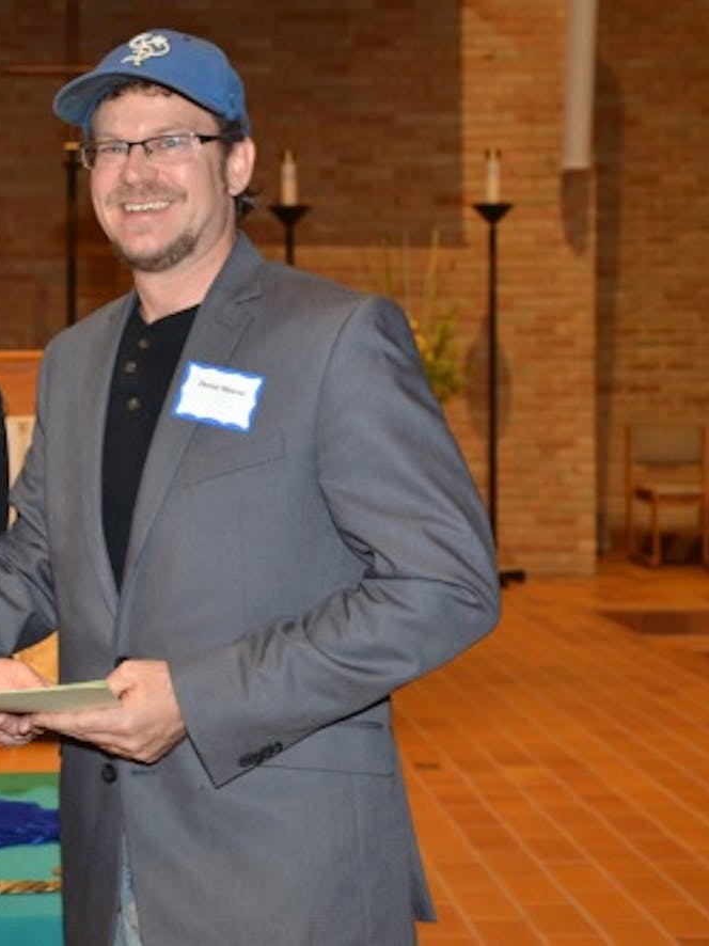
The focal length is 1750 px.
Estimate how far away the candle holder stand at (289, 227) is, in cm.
968.0
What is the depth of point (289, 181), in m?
9.570
